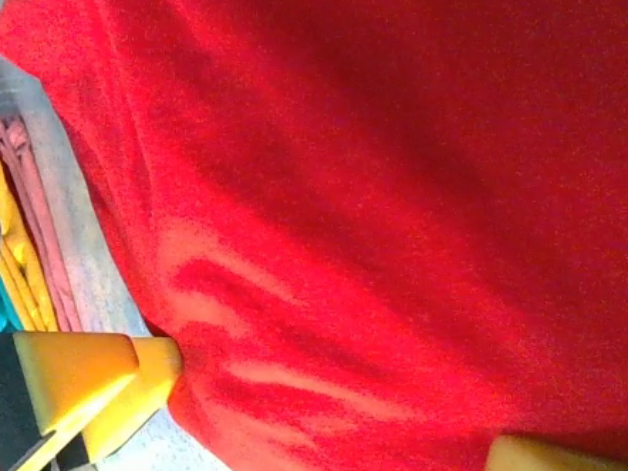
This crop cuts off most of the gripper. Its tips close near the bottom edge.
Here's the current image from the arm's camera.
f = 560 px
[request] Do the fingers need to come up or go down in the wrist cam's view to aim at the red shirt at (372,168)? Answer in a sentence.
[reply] As shown by the wrist cam, the gripper reaches the red shirt at (372,168) in aim by moving up.
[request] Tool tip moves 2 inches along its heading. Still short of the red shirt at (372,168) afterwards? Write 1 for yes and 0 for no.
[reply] 0
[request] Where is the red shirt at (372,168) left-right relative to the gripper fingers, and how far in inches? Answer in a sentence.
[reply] The side-to-side move that centers the gripper on the red shirt at (372,168) is 0.9 inches right.
